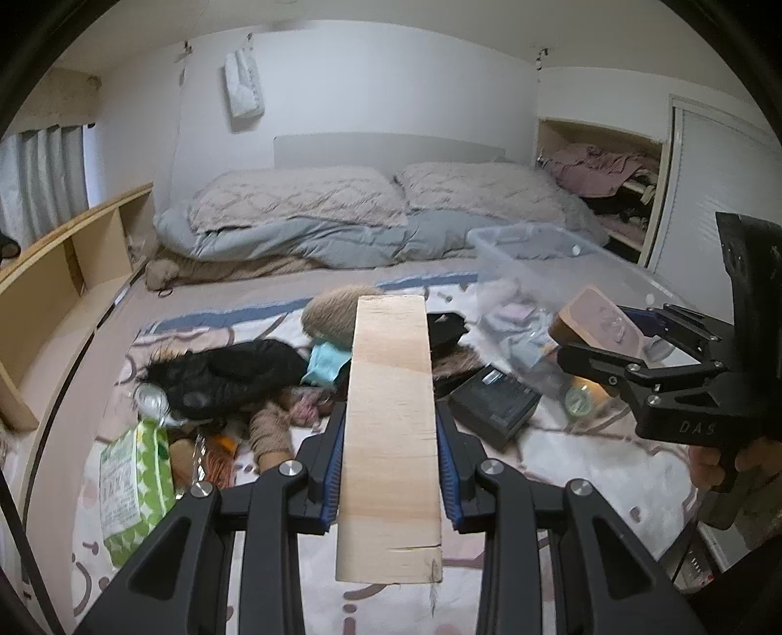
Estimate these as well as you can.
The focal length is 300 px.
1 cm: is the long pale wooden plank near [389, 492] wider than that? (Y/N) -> Y
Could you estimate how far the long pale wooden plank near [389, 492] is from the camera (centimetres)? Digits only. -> 8.2
